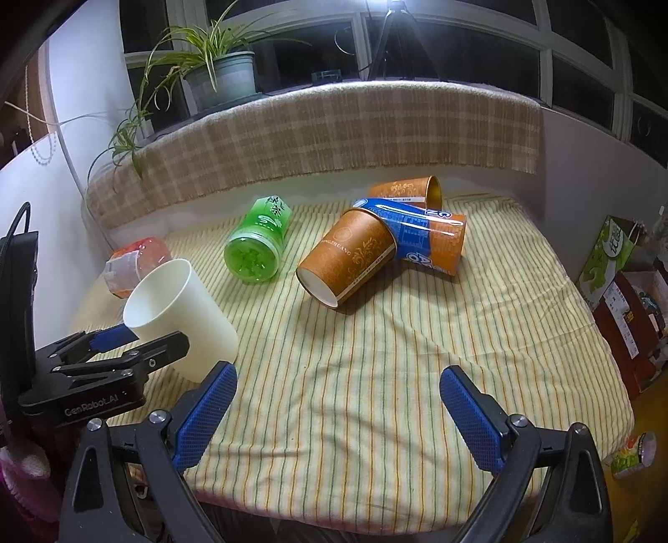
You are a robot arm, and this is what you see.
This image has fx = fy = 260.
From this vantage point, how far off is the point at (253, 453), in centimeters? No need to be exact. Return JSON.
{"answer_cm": 16}
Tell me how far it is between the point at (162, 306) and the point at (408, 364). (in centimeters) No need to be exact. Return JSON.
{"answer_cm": 22}
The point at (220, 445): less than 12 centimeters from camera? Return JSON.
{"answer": false}
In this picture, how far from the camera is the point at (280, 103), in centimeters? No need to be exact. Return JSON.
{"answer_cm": 28}
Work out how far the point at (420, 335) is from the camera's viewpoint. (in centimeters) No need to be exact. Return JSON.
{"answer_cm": 21}
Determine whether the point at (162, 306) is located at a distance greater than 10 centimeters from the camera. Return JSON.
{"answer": true}
